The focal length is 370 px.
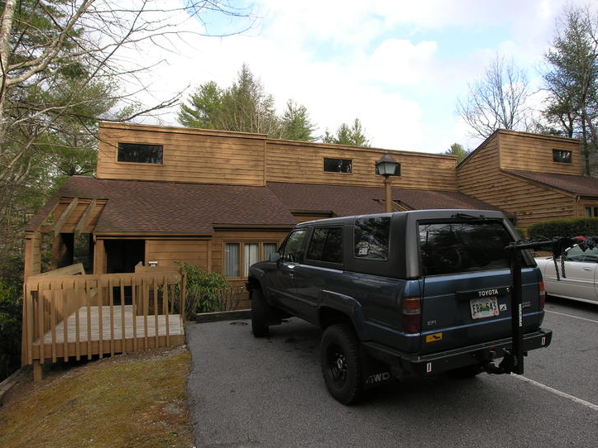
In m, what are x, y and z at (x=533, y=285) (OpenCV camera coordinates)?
(2.27, 0.59, 3.56)

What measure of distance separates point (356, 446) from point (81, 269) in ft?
29.5

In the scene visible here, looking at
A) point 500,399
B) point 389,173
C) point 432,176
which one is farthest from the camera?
point 432,176

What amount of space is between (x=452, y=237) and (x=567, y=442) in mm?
1858

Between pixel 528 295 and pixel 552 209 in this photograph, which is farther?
pixel 552 209

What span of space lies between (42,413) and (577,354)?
693cm

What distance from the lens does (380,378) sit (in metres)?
3.73

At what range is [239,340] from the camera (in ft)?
21.1

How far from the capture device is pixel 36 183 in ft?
52.5

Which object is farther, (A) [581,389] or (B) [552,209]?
(B) [552,209]

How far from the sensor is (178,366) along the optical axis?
5202 mm

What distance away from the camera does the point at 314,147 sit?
17.5 m

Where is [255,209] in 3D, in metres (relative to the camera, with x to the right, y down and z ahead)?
(-1.51, -0.53, 13.07)

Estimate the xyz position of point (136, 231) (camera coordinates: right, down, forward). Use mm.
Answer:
(-4625, 205, 10599)

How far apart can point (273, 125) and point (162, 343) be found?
84.2ft

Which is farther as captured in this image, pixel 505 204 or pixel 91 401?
pixel 505 204

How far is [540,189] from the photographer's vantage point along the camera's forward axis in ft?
52.6

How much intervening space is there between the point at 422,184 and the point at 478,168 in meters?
3.07

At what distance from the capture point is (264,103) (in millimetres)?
29729

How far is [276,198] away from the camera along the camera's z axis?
14.4m

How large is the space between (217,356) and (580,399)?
449cm

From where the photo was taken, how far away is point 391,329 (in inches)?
125

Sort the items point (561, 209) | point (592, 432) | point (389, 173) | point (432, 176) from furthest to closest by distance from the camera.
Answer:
point (432, 176), point (561, 209), point (389, 173), point (592, 432)
